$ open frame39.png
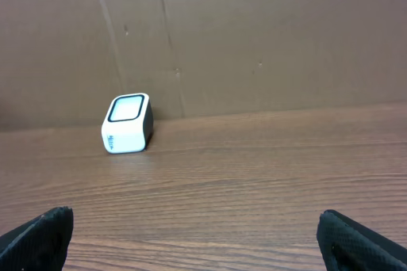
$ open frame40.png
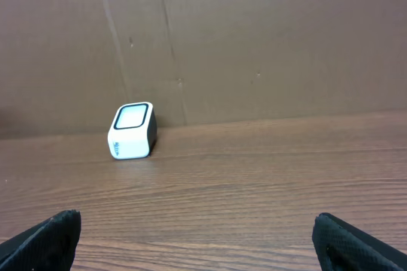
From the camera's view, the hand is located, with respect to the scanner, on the right.
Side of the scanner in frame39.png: left.
